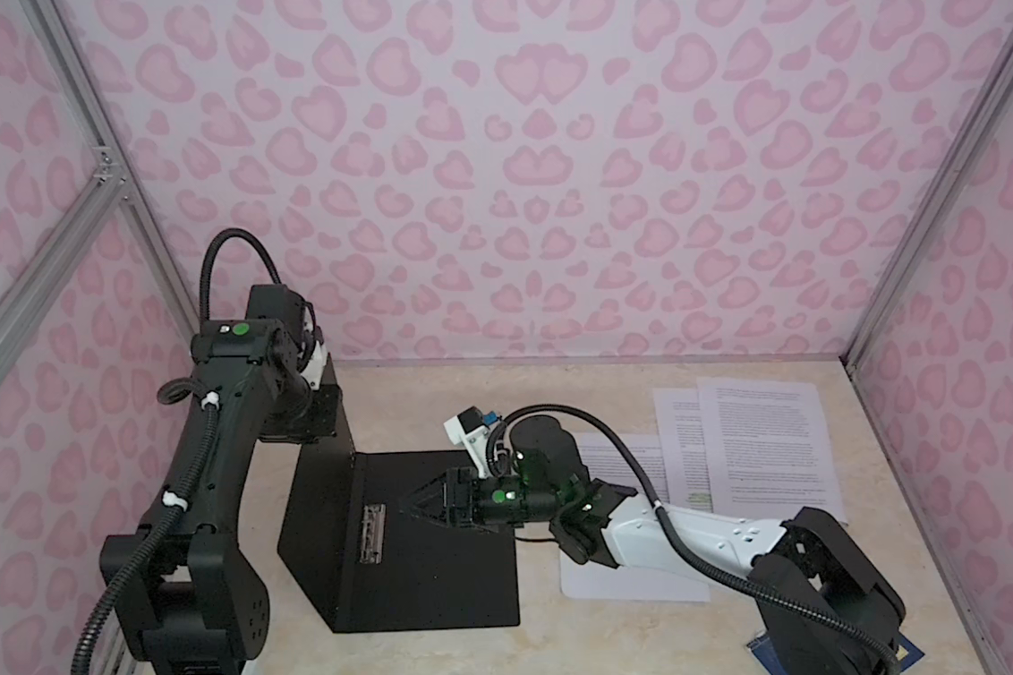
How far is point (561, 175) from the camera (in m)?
0.990
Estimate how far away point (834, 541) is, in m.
0.536
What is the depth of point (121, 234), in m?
0.979
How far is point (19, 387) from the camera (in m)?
0.791
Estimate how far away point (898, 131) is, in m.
0.943
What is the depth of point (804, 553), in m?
0.566
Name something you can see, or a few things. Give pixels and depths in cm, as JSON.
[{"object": "middle printed paper sheet", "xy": [687, 470], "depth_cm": 107.9}]
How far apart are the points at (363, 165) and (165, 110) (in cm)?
26.7
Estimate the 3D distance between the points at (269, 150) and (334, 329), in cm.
33.3
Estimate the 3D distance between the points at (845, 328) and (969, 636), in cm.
54.8
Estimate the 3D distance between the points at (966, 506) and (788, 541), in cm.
65.3
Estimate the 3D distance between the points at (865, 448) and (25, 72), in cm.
129.6
